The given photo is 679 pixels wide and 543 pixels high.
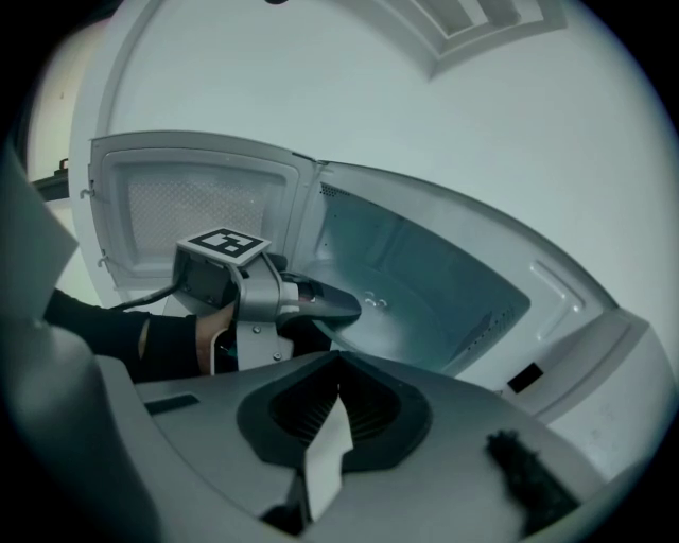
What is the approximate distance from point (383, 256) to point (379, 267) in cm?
3.6

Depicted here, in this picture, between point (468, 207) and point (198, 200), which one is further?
point (198, 200)

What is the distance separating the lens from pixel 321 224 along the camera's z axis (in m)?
0.278

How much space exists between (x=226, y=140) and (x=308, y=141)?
0.285m

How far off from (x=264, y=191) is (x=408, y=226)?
33.1 centimetres

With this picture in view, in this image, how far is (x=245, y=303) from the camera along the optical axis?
8.7 centimetres

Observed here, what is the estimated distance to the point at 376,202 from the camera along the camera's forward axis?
0.477 feet

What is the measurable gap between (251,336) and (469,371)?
0.144 m

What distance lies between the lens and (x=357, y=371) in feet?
0.274

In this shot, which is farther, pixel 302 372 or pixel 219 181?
pixel 219 181

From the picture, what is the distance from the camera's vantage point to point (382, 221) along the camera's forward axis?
1.213 ft

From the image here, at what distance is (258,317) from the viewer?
93 millimetres

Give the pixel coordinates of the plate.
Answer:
(388, 320)

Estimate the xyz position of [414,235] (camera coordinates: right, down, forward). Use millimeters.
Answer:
(178, -87, 371)

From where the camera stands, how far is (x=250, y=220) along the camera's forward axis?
0.223 metres

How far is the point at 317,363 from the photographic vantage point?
0.283 ft

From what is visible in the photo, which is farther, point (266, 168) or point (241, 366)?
point (266, 168)

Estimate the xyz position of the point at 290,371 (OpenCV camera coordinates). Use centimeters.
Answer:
(-2.6, 5.1, 7.2)
